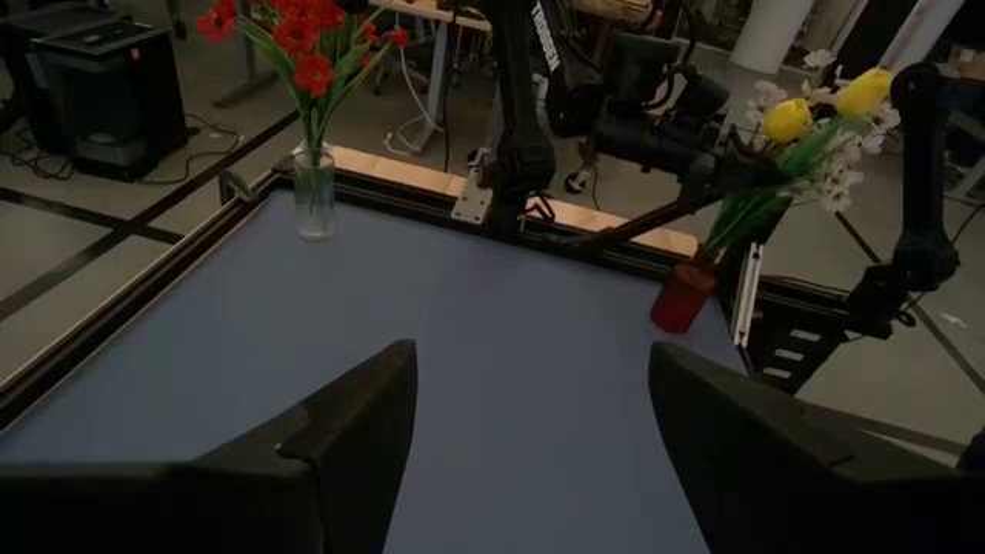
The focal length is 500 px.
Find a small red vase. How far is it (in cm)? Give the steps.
Pixel: (681, 299)
Endpoints: (662, 330), (709, 256)
Size in the image = sqrt((709 - 662)^2 + (330 - 256)^2) = 88 px
Actual size: about 11.9 cm
Distance from the camera = focal length * actual size / size in the image = 500 * 11.9 / 88 = 67.6 cm
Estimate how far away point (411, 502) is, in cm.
43.2
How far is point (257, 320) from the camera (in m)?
0.560
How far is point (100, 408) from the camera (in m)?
0.444
